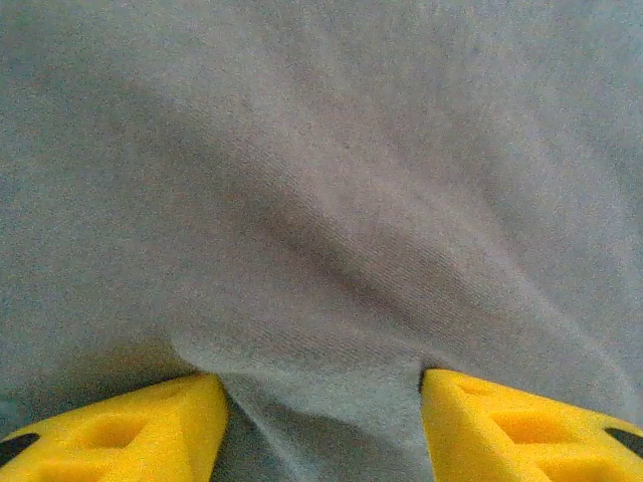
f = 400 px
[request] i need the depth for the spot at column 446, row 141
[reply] 10.7 cm
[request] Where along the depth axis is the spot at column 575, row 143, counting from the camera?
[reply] 12.1 cm
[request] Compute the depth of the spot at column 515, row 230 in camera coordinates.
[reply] 11.5 cm
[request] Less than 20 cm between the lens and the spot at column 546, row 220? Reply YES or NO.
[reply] YES
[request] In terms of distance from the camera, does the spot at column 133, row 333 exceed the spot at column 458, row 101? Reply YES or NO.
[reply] NO
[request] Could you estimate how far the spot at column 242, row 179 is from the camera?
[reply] 8.8 cm
